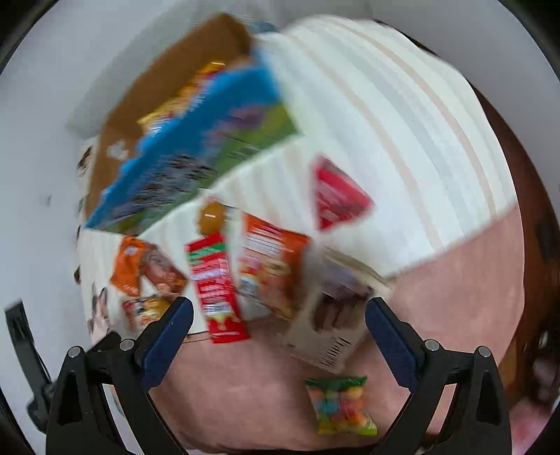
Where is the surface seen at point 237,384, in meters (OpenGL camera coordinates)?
(-0.051, -0.178, -0.216)

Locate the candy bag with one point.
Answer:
(340, 406)

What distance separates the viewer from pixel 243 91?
140 millimetres

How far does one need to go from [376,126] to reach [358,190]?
6.8 cm

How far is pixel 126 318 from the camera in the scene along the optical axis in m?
0.290

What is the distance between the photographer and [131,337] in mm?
283

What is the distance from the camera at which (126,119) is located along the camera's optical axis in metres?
0.305

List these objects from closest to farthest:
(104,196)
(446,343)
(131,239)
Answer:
(446,343)
(104,196)
(131,239)

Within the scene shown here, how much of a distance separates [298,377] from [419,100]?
1.019 ft

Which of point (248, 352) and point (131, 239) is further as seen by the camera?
point (131, 239)

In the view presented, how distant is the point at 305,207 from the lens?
0.655 feet

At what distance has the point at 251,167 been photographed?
0.232 metres

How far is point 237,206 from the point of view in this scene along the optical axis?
23.5cm

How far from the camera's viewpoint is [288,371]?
0.195 metres

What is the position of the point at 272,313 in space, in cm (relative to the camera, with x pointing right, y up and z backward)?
(-0.7, -7.5, -20.8)

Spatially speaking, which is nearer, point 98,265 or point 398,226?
point 398,226

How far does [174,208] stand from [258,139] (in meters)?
0.151

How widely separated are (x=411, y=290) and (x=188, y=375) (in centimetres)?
29.8
